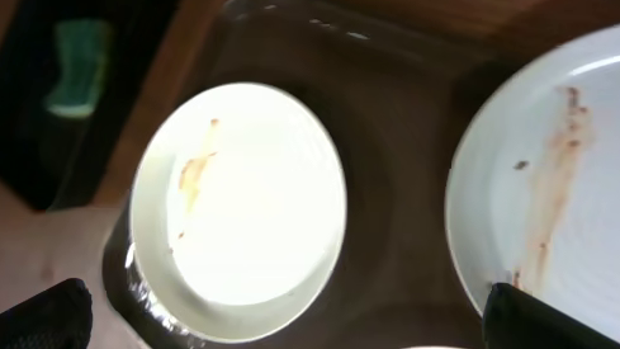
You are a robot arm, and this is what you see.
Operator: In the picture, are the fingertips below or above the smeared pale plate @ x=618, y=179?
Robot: below
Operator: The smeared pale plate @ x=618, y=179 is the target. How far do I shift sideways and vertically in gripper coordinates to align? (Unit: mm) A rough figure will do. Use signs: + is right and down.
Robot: [169, 28]
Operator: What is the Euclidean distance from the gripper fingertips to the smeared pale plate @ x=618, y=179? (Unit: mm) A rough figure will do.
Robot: 206
